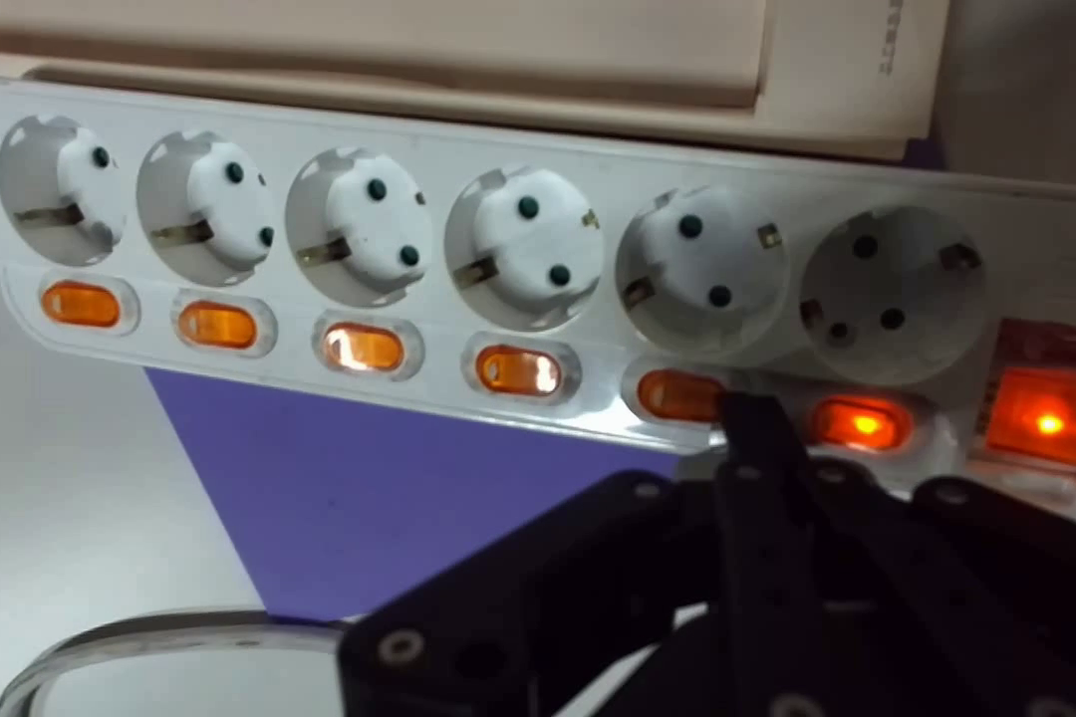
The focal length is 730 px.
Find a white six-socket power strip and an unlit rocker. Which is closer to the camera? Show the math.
White six-socket power strip: pixel (1074, 249), depth ≈ 15.8 cm
Unlit rocker: pixel (675, 394), depth ≈ 18.4 cm
Depths: 15.8 < 18.4
Closer to the camera: white six-socket power strip
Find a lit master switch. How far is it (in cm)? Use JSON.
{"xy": [1049, 415], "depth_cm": 17.0}
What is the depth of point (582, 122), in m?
0.184
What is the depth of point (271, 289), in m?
0.194
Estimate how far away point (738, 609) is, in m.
0.086
